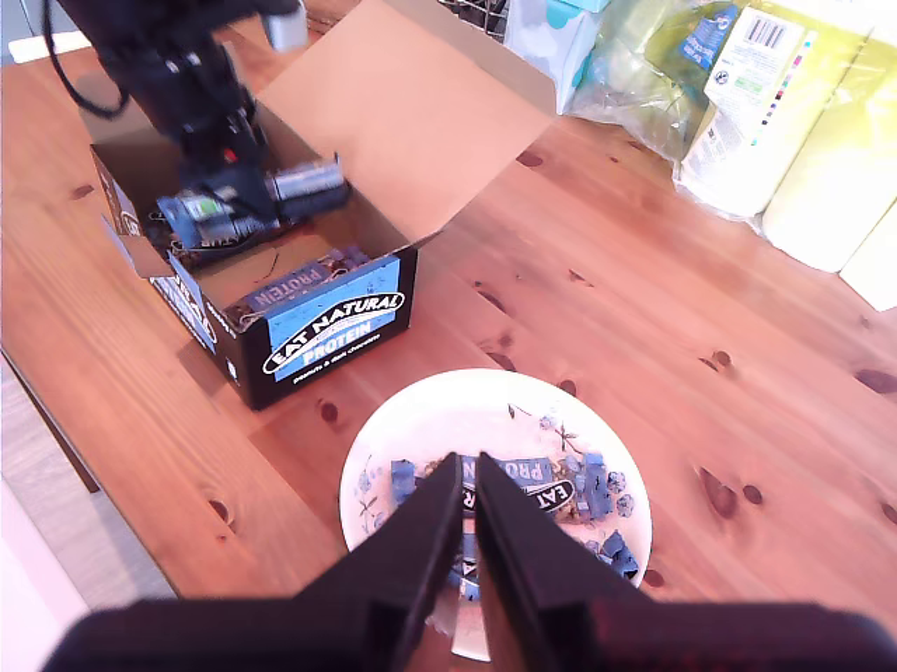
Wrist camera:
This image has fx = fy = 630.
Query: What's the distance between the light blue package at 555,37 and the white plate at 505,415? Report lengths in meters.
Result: In the real scene, the light blue package at 555,37 and the white plate at 505,415 are separated by 0.490 meters, point to point.
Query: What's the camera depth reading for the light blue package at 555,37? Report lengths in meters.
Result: The distance between the lens and the light blue package at 555,37 is 0.732 meters.
